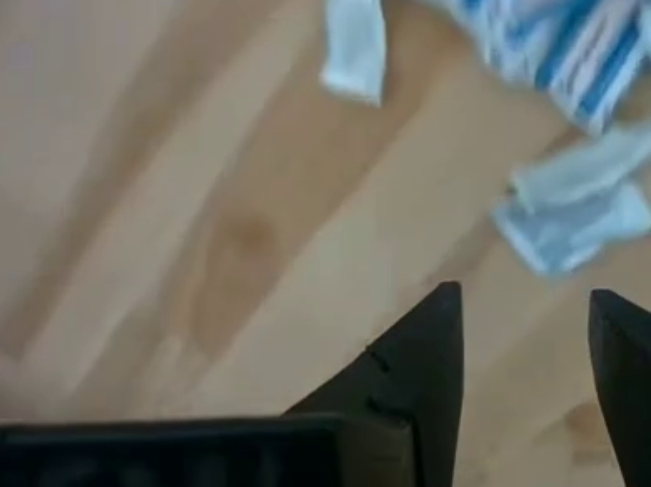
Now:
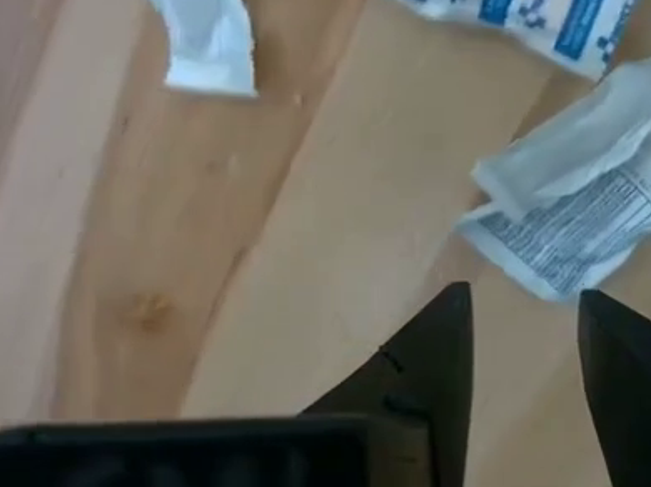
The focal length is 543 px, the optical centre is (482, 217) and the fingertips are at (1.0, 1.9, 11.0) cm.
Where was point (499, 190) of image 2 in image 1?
[524, 192]
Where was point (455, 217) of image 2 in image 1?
[490, 203]
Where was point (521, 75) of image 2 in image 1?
[551, 121]
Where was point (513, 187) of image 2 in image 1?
[533, 191]
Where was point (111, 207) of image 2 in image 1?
[253, 154]
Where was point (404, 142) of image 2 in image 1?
[467, 149]
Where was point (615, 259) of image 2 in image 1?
[588, 251]
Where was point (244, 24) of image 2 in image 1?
[381, 54]
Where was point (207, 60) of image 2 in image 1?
[352, 71]
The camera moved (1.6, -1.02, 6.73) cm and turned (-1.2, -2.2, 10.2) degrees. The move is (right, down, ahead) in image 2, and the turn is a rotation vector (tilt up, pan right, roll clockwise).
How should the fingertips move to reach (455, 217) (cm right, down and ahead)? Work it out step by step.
Same point in image 1: (490, 203)
Lens distortion: small
Without the rotation = (490, 203) rotated by (1.2, 2.2, -10.2) degrees = (507, 189)
Disparity in x = 507 - 455 = 52 px
Pixels from centre = 507 - 482 = 25 px
Depth = (focal length * move right - pixels from centre * move ahead) / disparity = (543 * 1.6 - 25 * 6.73) / 52 = (868.8 - 168.25) / 52 = 700.55 / 52 = 13.5 cm
Right of the camera = (x - centre x) * depth / focal length = (455 - 482) * 13.5 / 543 = -0.7 cm
Down from the camera = (y - centre y) * depth / focal length = (217 - 217) * 13.5 / 543 = 0.0 cm
From the fingertips = (right, down, depth) - fingertips = (-0.7, 0.0, 13.5) - (1.0, 1.9, 11.0) = (-1.7, -1.9, 2.5) cm
Is that point where the fingertips would close? no
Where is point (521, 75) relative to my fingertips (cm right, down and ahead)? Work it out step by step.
Same point in image 1: (551, 121)
Lens distortion: small
Without the rotation = (551, 121) rotated by (1.2, 2.2, -10.2) degrees = (553, 96)
Disparity in x = 553 - 521 = 32 px
Pixels from centre = 553 - 482 = 71 px
Depth = (focal length * move right - pixels from centre * move ahead) / disparity = (543 * 1.6 - 71 * 6.73) / 32 = (868.8 - 477.83) / 32 = 390.97 / 32 = 12.2 cm
Right of the camera = (x - centre x) * depth / focal length = (521 - 482) * 12.2 / 543 = 0.9 cm
Down from the camera = (y - centre y) * depth / focal length = (75 - 217) * 12.2 / 543 = -3.2 cm
From the fingertips = (right, down, depth) - fingertips = (0.9, -3.2, 12.2) - (1.0, 1.9, 11.0) = (-0.1, -5.1, 1.2) cm
Is that point where the fingertips would close? no
